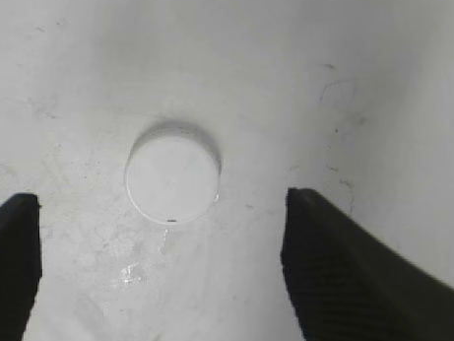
Distance the end effector must still advance to draw level with the cap at (172, 178) (mm)?
About 75 mm.

Is the cap at (172, 178) left or right of the gripper, and by how much (mm)?
5 mm to the right.

